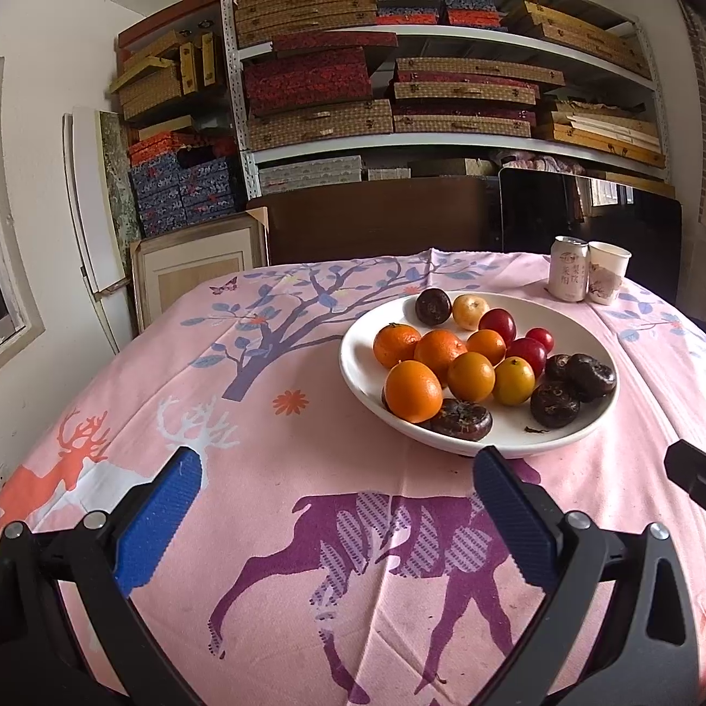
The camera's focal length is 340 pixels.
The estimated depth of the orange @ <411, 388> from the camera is 0.202 m.
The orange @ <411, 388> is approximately 0.039 m in width.
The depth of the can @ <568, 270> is 0.385 m.
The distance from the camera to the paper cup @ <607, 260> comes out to 0.345 m.
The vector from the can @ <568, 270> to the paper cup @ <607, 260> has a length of 0.068 m.
